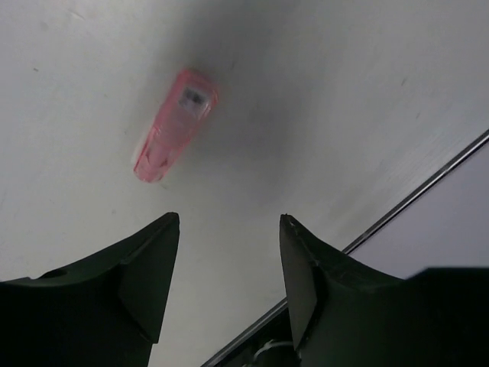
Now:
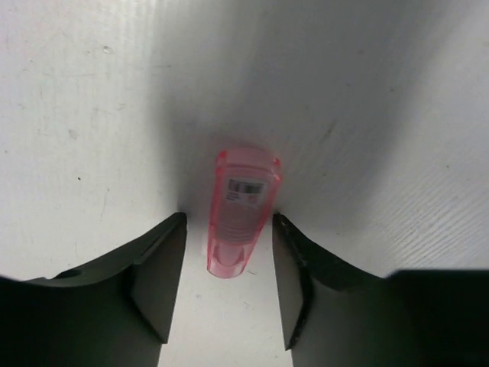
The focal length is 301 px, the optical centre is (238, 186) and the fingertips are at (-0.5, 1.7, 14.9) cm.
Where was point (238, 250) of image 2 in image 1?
[166, 153]
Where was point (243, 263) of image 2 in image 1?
[165, 168]
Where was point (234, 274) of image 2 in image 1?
[154, 179]
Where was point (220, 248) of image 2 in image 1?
[153, 147]
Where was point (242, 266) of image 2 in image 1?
[163, 171]
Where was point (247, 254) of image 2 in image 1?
[171, 160]
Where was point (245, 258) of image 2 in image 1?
[168, 163]
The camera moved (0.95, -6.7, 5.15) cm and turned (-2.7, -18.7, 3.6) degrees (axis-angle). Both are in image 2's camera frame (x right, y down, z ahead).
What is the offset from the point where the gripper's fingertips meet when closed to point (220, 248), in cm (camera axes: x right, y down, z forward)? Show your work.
Same point in image 1: (153, 147)
Lens distortion: small
Corrected for the turn = (153, 147) rotated by (2.7, 18.7, -3.6) degrees = (251, 136)
Disparity in y = 136 − 248 = -112 px
Pixels from centre = 136 − 186 = -50 px
Depth = (focal length × move down − pixels from centre × move ahead) / disparity = (301 × (-6.7) − (-50) × 5.15) / (-112) = (-2016.7 − (-257.5)) / (-112) = -1759.2 / (-112) = 15.7 cm
Right of the camera = (x − centre x) × depth / focal length = (220 − 238) × 15.7 / 301 = -0.9 cm
Down from the camera = (y − centre y) × depth / focal length = (248 − 186) × 15.7 / 301 = 3.2 cm
From the fingertips = (right, down, depth) − fingertips = (-0.9, 3.2, 15.7) − (-0.5, 1.7, 14.9) = (-0.4, 1.5, 0.8) cm
Between the fingers? maybe
